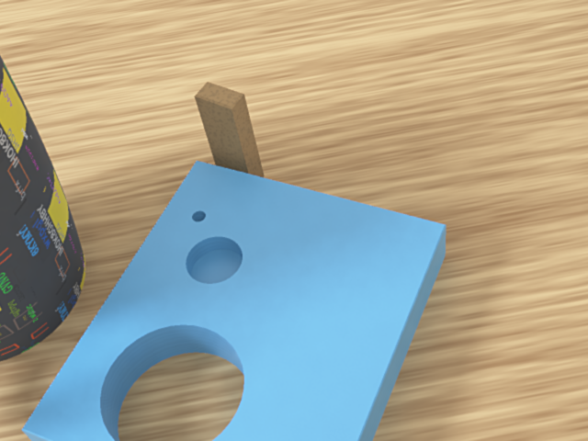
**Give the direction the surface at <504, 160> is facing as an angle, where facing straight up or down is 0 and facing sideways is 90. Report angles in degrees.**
0

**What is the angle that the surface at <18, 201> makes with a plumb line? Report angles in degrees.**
2

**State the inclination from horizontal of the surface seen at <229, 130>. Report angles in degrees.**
90

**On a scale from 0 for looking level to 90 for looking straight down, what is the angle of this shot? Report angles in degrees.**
52

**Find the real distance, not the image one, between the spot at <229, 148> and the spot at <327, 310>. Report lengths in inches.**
3.7

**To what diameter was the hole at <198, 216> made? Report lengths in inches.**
0.2

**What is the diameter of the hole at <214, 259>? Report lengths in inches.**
0.9

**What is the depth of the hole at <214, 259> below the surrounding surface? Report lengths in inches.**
0.4

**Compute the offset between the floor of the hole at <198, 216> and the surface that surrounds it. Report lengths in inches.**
0.2

